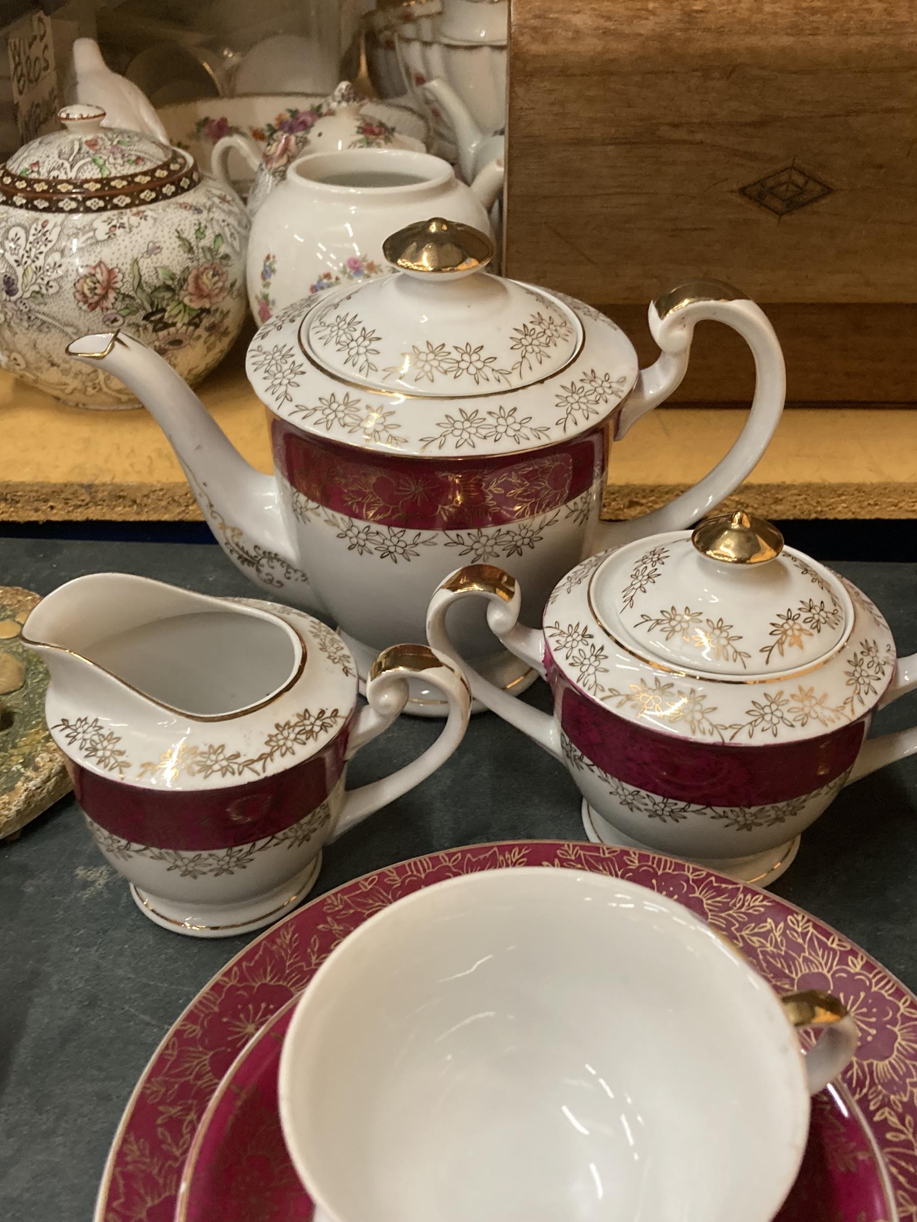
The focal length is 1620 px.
Estimate the physical length of the teapot lid at <443, 323> from the picture. [millimeters]
93
Quick check: width of the white teapot with maroon band at <440, 439> (millimeters)?
205
what is distance between the teapot lid at <443, 323> and the white teapot with maroon band at <440, 439>
[millimeters]
46
What's the distance to the white teapot with maroon band at <440, 439> from the camera position (millimeters)?
529
